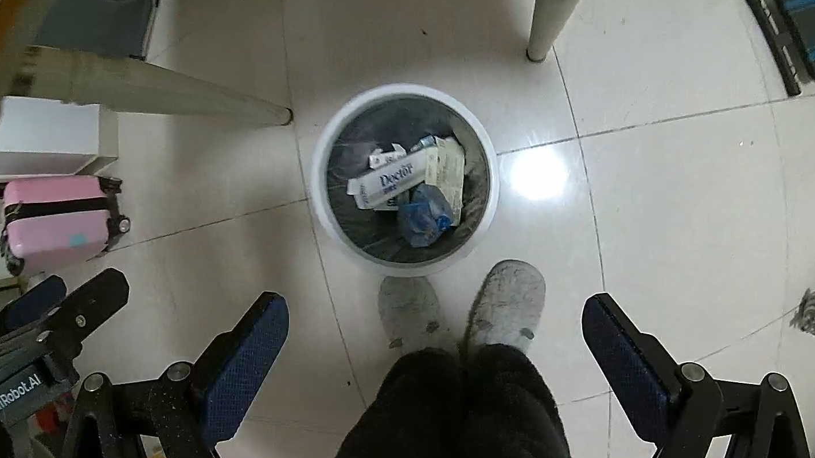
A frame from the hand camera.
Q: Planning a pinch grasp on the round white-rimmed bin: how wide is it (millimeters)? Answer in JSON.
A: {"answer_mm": 244}
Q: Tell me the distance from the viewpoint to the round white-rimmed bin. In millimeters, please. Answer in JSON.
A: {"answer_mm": 489}
